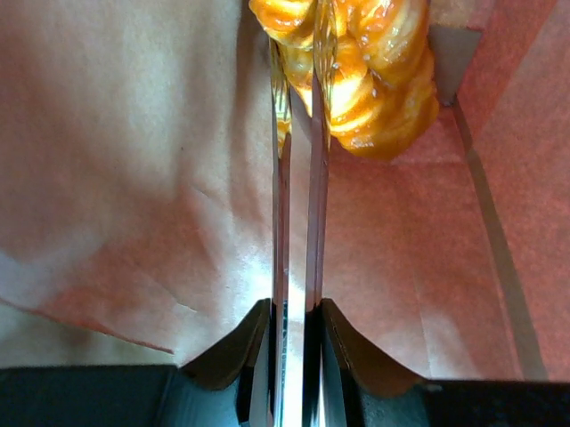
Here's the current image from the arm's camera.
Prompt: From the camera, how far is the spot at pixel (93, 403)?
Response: 3.1 cm

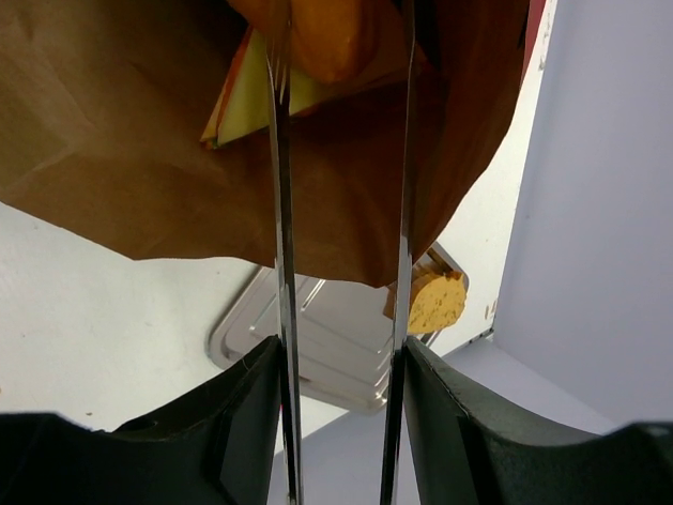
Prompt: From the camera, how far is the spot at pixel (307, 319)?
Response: 48.8 cm

